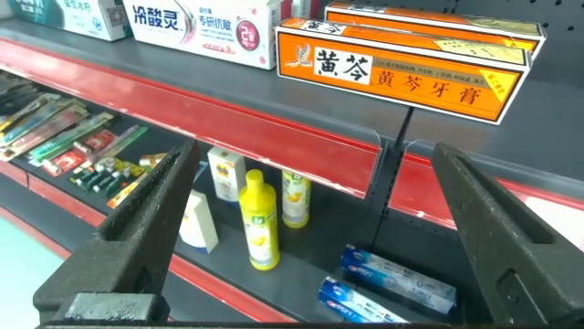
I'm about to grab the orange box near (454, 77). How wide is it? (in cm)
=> 5.2 centimetres
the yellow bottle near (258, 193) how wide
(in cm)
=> 5.3 centimetres
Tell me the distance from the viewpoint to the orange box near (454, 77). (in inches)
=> 8.7 inches
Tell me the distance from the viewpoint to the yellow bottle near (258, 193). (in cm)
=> 45.9 centimetres
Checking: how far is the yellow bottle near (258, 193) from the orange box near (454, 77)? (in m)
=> 0.311 metres
